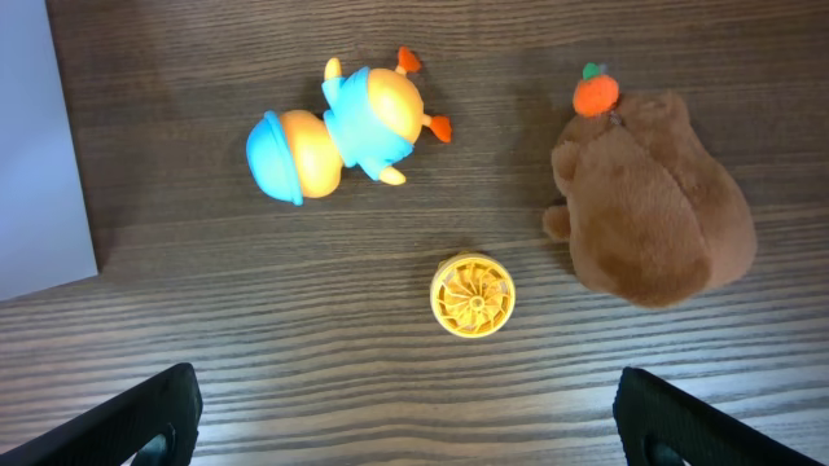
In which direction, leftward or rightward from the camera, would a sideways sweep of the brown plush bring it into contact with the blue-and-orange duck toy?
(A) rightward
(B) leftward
(B) leftward
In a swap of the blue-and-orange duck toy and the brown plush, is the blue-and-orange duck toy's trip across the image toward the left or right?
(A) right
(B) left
(A) right
